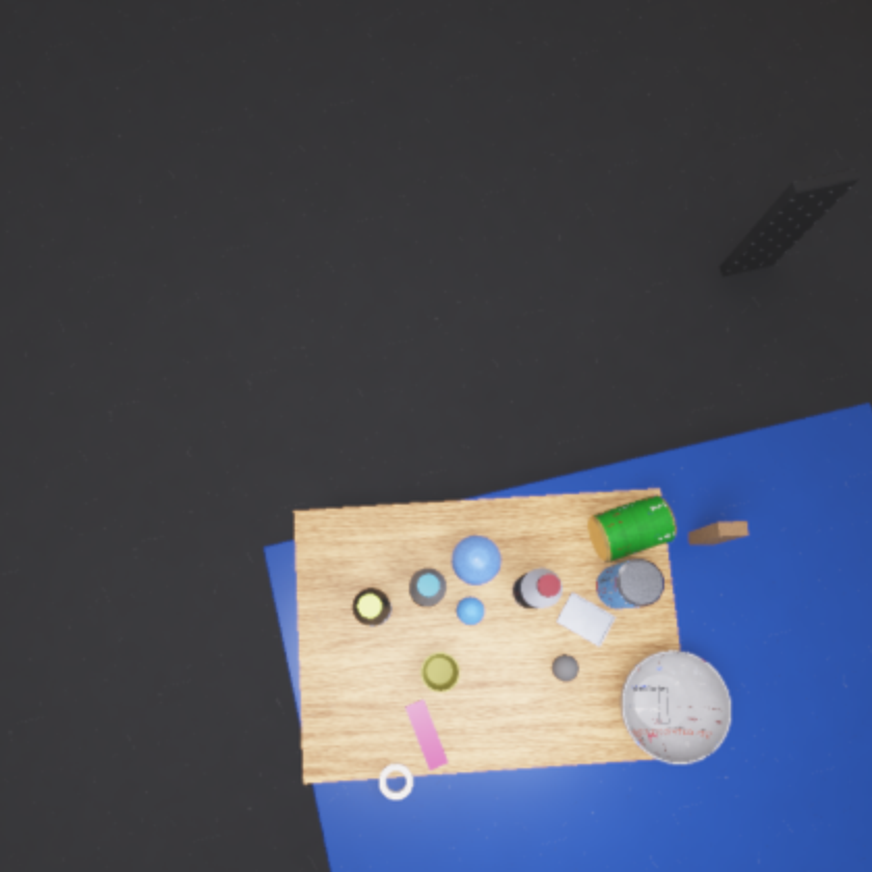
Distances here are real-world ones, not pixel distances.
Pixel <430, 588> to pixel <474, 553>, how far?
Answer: 0.093 metres
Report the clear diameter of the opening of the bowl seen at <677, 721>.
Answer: 0.148 metres
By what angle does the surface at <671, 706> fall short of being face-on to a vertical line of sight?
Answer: 0 degrees
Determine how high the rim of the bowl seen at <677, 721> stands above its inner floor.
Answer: 0.064 metres
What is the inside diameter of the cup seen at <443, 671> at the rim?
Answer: 0.052 metres
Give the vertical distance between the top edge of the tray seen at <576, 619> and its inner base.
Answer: 0.008 metres
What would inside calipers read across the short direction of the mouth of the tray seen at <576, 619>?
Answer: 0.047 metres
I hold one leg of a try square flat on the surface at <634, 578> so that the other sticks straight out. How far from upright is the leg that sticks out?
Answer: 1 degree
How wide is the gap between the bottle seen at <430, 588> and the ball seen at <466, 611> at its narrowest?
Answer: 0.024 metres
